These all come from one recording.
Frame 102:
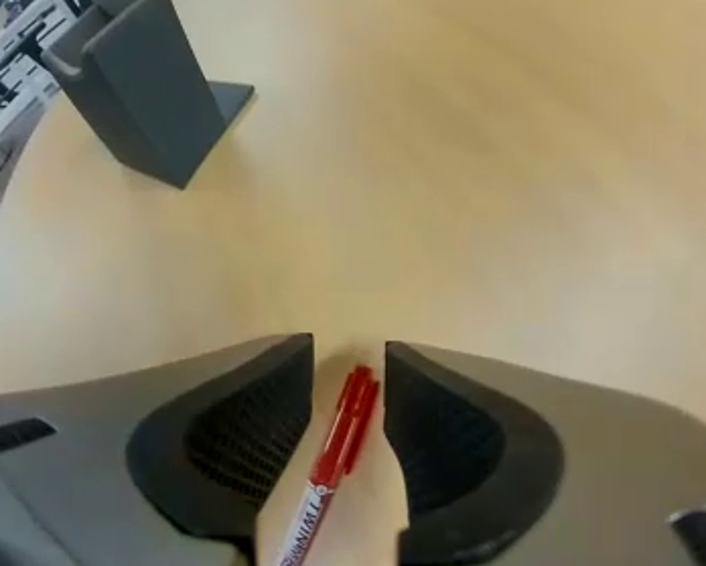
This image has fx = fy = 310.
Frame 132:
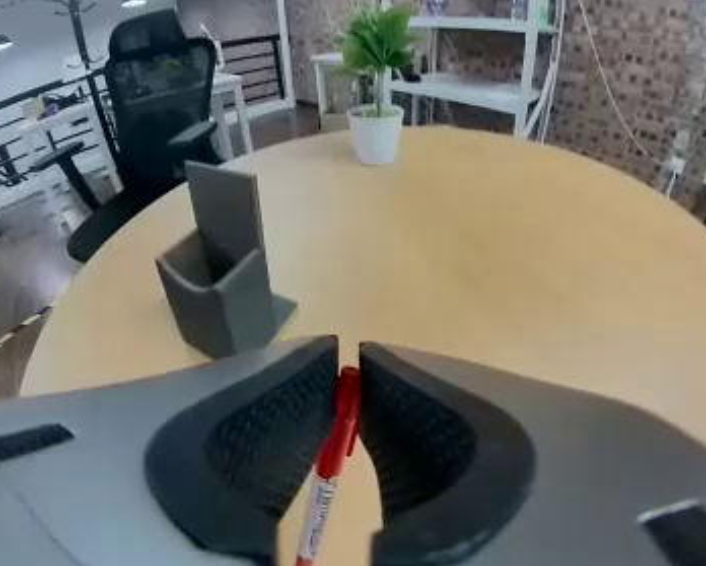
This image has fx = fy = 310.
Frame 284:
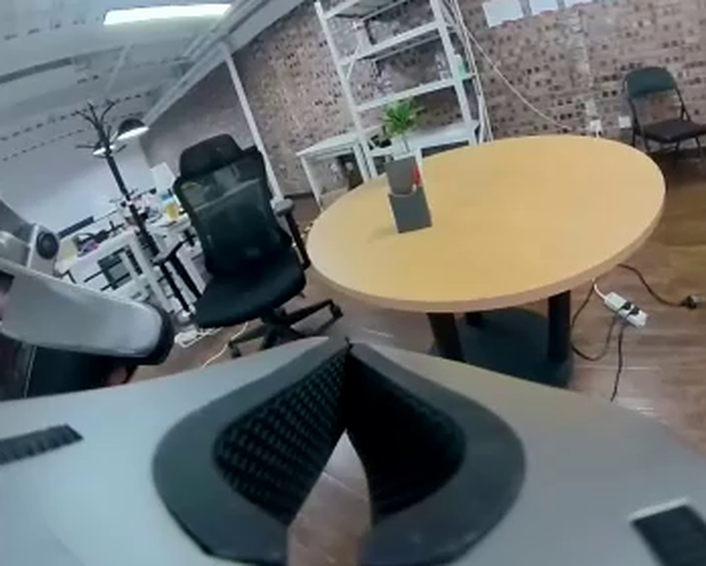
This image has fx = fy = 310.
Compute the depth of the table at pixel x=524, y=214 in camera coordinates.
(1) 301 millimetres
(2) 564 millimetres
2
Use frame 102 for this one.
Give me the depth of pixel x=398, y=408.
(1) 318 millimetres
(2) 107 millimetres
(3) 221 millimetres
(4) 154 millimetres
2
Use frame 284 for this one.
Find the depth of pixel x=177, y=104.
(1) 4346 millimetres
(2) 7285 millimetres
1
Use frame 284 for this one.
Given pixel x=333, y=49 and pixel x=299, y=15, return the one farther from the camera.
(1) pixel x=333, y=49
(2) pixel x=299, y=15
2
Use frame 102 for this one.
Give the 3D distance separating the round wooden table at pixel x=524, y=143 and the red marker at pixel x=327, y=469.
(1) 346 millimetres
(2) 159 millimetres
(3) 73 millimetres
2
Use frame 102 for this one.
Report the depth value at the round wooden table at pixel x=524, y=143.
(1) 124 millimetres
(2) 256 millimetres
1
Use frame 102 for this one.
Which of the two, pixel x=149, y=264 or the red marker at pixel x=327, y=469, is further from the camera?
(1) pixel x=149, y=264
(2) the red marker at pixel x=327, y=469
1
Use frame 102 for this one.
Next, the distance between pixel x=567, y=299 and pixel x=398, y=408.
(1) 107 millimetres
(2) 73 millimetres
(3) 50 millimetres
2
